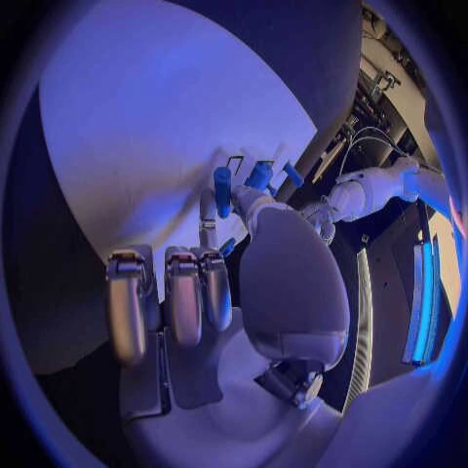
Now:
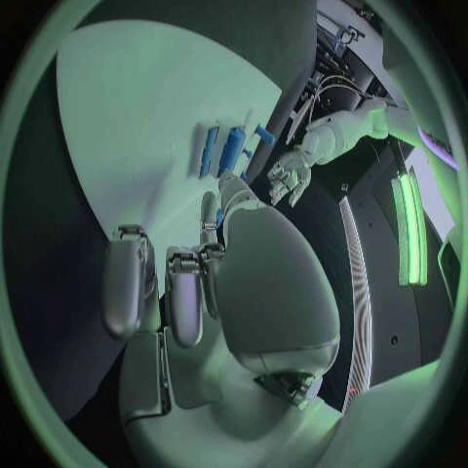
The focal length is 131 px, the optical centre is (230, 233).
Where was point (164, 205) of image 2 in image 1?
[169, 228]
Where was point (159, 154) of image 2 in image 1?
[166, 177]
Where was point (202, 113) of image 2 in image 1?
[225, 139]
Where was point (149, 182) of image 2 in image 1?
[152, 204]
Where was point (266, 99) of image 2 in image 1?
[300, 136]
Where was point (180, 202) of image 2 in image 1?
[189, 228]
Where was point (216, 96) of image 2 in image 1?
[245, 121]
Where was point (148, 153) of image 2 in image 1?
[152, 174]
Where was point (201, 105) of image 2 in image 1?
[224, 129]
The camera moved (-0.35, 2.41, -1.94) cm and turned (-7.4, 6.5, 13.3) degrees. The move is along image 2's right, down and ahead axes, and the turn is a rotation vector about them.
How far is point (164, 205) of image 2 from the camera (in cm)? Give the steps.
In image 1: (169, 228)
Lens distortion: too large to triangulate
Depth by eye ≈ 14.8 cm
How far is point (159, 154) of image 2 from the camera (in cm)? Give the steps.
In image 1: (166, 177)
Lens distortion: too large to triangulate
Depth by eye ≈ 9.9 cm
